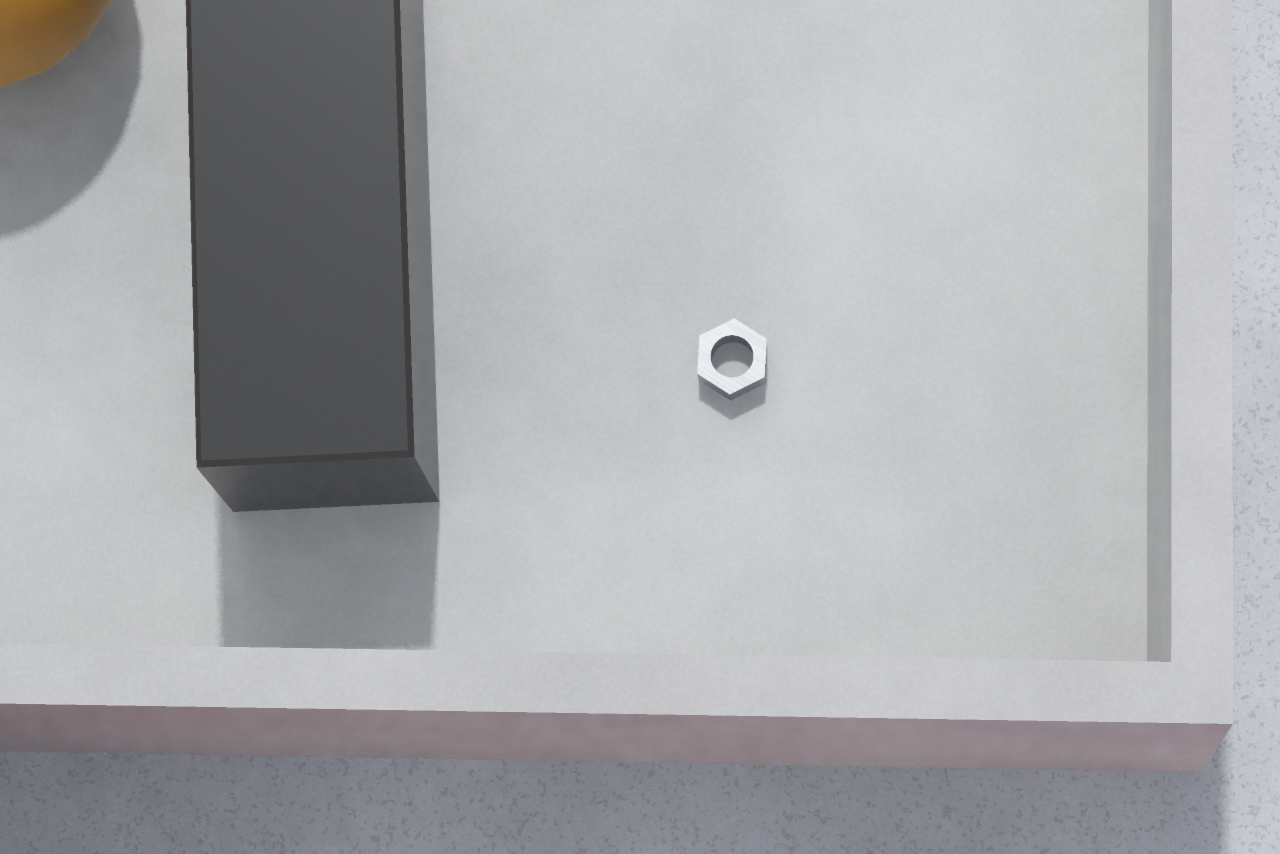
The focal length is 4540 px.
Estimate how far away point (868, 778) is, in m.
0.858
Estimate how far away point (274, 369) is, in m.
0.824
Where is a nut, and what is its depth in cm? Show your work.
Location: (727, 336)
Edges: (730, 400), (734, 318)
Size in the image = √((734 - 730)² + (400 - 318)²) = 82 px
Physical size ≈ 1.6 cm
Depth = focal length × physical size / size in the image = 4540 × 1.6 / 82 = 88.6 cm
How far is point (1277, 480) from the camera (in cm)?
86.5
